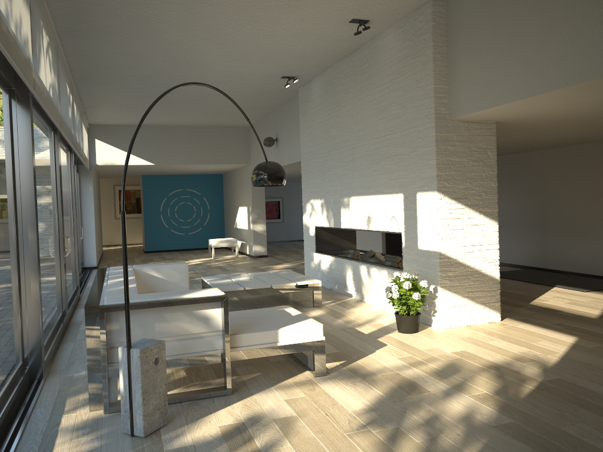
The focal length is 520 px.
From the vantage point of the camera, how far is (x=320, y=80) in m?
7.43

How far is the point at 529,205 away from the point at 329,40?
4762 millimetres

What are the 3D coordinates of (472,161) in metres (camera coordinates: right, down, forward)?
(1.63, -0.55, 4.96)

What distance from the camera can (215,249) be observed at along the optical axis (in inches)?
602

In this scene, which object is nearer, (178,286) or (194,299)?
(194,299)

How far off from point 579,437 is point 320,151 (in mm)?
5473

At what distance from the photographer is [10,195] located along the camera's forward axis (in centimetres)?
360

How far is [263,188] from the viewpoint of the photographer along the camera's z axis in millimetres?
12252

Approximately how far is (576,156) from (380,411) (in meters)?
6.26

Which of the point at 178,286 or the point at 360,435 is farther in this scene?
the point at 178,286

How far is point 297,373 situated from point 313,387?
12.6 inches

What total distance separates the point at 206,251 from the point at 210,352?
11552mm

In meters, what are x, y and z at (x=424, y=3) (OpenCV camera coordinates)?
(1.15, -2.02, 4.88)

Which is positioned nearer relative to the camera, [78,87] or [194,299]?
[194,299]

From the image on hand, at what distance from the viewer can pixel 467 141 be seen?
494cm

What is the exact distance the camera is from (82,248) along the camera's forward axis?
1088 centimetres

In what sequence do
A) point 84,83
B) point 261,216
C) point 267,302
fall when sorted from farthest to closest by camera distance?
point 261,216, point 84,83, point 267,302

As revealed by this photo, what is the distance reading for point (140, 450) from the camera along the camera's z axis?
103 inches

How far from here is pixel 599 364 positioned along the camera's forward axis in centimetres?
371

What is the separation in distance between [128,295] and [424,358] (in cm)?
232

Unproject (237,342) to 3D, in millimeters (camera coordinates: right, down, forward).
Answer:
(-427, 815, 3458)

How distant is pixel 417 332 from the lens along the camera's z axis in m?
4.78

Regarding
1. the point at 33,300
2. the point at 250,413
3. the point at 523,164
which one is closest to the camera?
the point at 250,413
